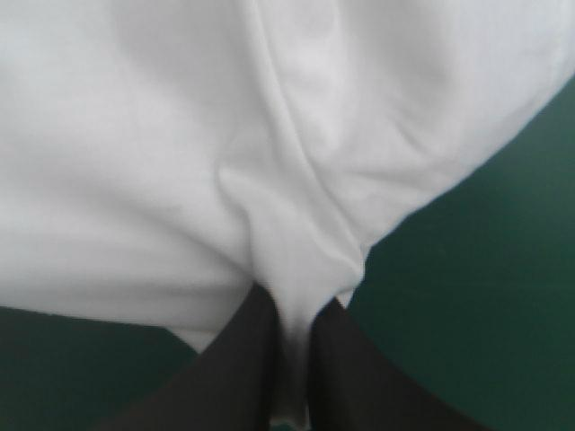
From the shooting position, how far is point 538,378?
5.86 inches

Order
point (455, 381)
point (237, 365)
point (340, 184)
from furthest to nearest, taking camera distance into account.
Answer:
point (455, 381)
point (340, 184)
point (237, 365)

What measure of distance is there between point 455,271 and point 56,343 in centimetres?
14.2

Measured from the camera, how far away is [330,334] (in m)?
0.090

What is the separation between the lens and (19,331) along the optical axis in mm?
162

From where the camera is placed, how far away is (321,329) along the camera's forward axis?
0.302 feet

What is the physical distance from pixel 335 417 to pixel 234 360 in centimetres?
2.3

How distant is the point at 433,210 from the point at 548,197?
3.1 cm

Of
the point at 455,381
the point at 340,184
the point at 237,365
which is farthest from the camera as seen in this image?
the point at 455,381

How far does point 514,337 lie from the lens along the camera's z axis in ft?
0.470

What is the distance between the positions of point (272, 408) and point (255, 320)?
0.095 ft

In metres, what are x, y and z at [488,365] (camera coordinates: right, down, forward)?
(0.067, 0.057, 0.149)

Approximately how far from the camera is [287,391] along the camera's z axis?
110 mm

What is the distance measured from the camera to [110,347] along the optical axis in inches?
6.36

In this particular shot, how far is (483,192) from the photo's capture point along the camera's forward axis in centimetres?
12.6

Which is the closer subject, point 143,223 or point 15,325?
point 143,223

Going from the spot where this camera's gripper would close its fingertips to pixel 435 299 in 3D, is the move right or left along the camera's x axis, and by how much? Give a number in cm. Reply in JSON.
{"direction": "right", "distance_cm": 4.6}

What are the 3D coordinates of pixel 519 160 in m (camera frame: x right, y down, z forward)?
(0.063, -0.009, 0.122)

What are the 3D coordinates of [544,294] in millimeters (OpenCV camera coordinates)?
(78, 30, 136)

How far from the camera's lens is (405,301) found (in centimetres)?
14.3

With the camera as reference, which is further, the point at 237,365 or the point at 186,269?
the point at 186,269

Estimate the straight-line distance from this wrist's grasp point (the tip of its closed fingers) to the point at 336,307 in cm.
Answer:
2.5

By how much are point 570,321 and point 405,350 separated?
5.1 cm

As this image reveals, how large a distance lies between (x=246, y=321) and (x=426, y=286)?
7.0cm

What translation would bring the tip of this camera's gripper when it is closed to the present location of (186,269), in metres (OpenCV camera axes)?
(-0.030, -0.011, 0.003)

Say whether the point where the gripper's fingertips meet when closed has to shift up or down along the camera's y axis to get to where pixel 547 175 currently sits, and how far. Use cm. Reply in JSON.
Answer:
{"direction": "up", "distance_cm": 3.7}
